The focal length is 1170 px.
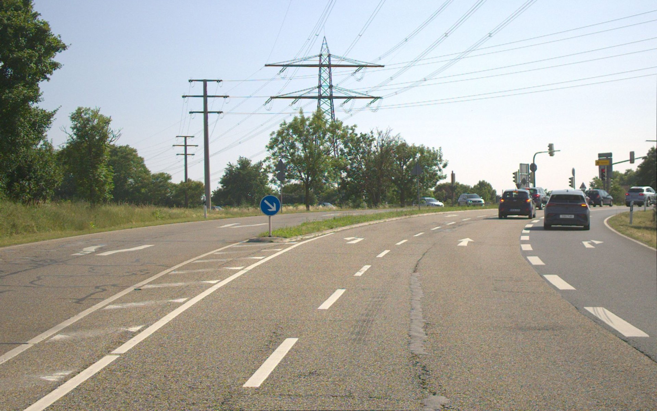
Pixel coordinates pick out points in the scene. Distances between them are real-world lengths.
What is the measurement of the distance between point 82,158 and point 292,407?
4473 cm

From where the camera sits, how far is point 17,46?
38.6 metres

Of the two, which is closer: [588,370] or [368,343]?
[588,370]

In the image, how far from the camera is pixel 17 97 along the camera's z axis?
126 ft

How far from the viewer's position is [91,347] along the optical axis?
36.8ft

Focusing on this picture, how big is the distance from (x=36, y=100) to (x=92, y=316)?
26.3m

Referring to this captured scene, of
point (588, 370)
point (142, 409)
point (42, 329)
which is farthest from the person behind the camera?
point (42, 329)

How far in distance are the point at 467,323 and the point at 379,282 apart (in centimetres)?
580

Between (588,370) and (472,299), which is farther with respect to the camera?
(472,299)

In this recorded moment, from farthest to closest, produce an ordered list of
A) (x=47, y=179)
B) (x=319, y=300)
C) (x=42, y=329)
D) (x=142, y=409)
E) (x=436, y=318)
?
1. (x=47, y=179)
2. (x=319, y=300)
3. (x=436, y=318)
4. (x=42, y=329)
5. (x=142, y=409)

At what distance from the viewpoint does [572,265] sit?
24099mm

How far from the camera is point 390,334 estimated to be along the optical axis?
12.4 metres

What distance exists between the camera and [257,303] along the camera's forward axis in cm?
1566

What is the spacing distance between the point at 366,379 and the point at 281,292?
7.88m

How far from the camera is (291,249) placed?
29.0 metres

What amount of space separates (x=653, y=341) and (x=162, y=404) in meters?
5.84

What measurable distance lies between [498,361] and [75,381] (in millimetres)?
3724

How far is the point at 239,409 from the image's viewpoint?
26.7 feet

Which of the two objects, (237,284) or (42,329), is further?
(237,284)

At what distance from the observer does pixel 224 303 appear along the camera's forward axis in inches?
612

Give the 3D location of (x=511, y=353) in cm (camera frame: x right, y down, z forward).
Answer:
(176, 143, 1113)

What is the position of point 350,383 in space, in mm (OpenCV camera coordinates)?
(188, 1425, 9231)

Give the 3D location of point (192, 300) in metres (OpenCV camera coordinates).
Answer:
(-1.82, 1.33, 15.95)
